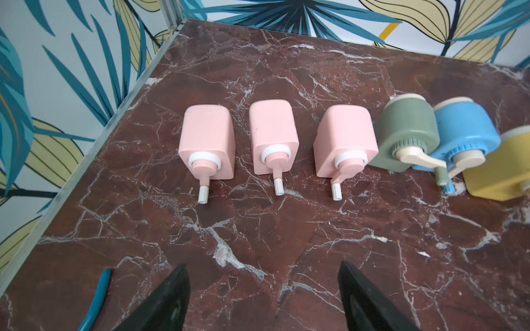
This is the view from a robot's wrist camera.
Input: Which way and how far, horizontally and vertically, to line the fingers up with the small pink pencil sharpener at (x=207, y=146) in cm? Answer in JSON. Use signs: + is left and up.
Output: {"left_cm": 6.2, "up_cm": 1.4}
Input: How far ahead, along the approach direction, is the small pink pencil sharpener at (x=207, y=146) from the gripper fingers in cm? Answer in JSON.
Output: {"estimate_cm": 12.4}
